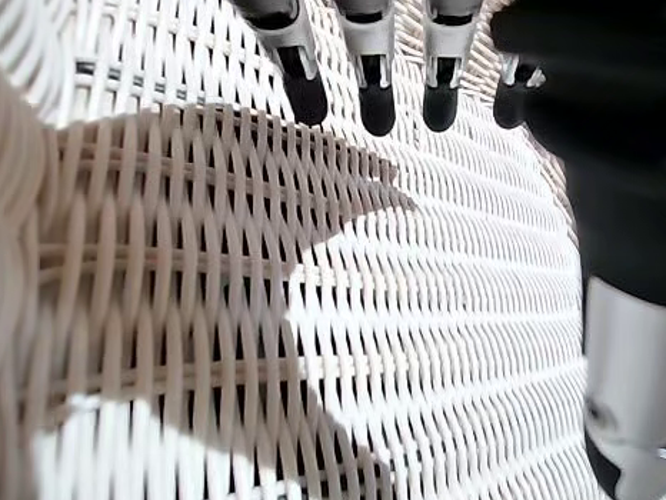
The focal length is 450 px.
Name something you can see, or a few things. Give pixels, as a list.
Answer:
- weave (388, 347)

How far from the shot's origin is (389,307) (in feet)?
0.552

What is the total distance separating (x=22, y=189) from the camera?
0.345ft

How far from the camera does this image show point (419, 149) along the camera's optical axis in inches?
8.90

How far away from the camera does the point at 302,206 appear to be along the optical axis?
0.162 m

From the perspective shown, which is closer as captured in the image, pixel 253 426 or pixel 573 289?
pixel 253 426

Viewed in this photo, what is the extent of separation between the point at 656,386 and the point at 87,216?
4.93 inches

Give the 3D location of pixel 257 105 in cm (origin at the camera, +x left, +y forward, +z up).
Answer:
(2.7, 17.0, 5.4)

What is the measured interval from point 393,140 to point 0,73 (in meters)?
0.153

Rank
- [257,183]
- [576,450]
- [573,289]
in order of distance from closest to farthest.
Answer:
[257,183], [576,450], [573,289]

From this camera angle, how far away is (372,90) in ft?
0.480

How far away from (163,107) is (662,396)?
0.478 ft

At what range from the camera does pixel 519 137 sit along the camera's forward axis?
310 millimetres

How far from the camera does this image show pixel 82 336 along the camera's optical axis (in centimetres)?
10.7

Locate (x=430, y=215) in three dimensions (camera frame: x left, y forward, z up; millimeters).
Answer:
(-47, 209, 17)

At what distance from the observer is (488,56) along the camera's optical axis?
0.276 m

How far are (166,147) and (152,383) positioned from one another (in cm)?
6.9

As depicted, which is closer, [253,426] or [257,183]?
[253,426]
